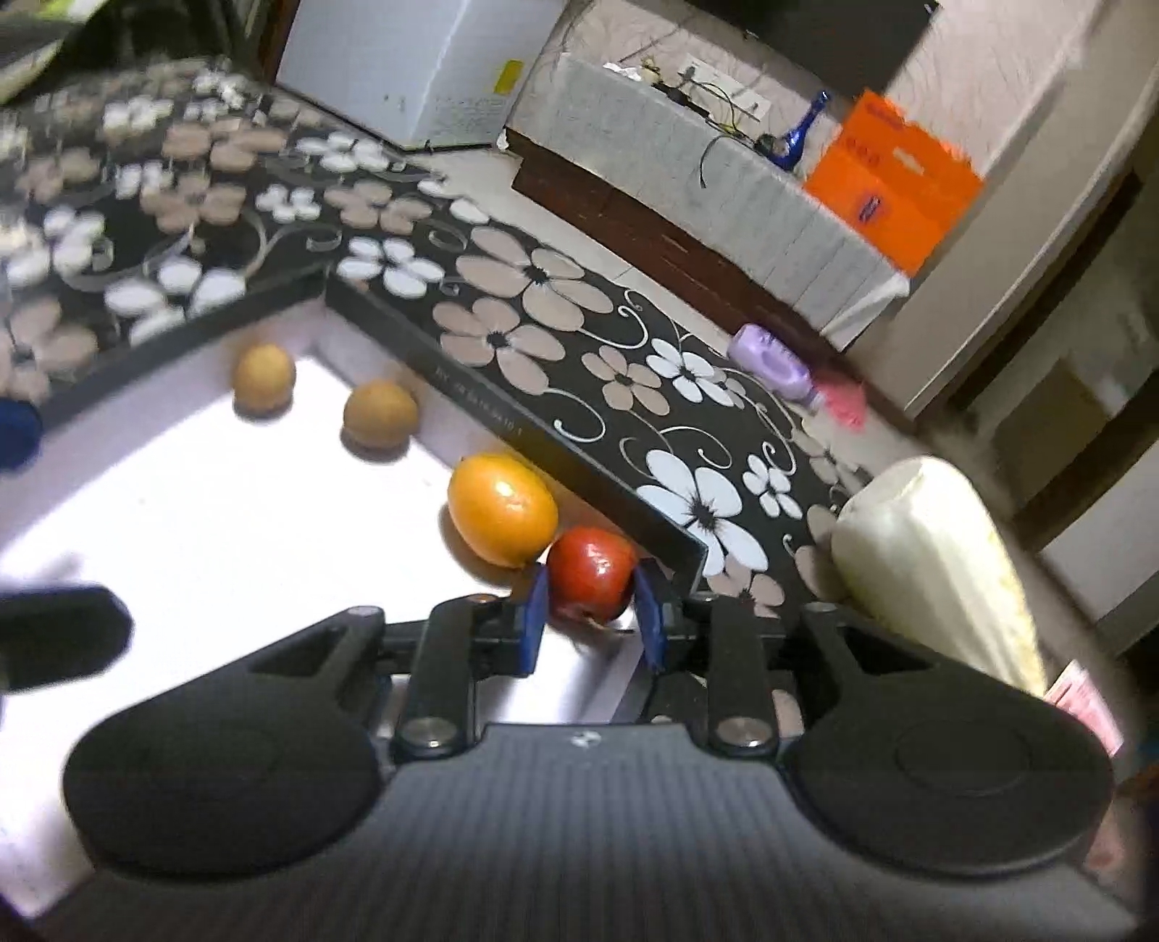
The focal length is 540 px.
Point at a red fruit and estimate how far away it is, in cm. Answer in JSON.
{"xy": [591, 572], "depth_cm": 13.7}
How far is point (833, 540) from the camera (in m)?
0.257
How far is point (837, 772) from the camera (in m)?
0.045
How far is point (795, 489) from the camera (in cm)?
30.7
